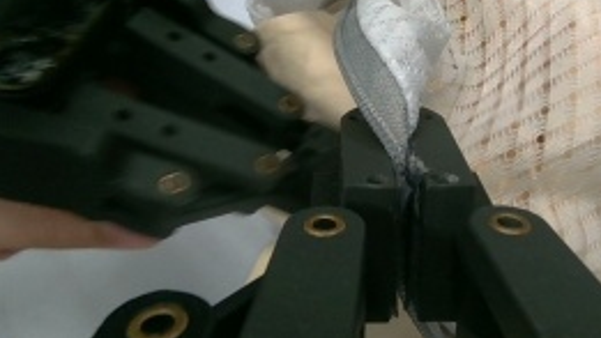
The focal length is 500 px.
<question>Which is at less depth: point (42, 293) or point (44, 56)?</question>
<answer>In the depth comparison of point (42, 293) and point (44, 56), the closer one is point (44, 56).</answer>
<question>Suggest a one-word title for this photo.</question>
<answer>Gripping</answer>
<question>Who's farther from the camera here, point (162, 116) or point (422, 249)?</question>
<answer>As for point (162, 116) and point (422, 249), the farther away is point (162, 116).</answer>
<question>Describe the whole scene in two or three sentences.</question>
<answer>A black gripper with brass-coloured joints is pinching a strip of grey fabric between its jaws. A second black gripper-like mechanism comes in from the left, with part of a hand or finger visible beneath it. Cream material with an open, holey weave is on the right, and a pale surface shows at the lower left.</answer>
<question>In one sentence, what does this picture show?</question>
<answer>It shows a black gripper holding a strip of grey fabric next to cream, loosely woven material, with another black mechanism on the left.</answer>
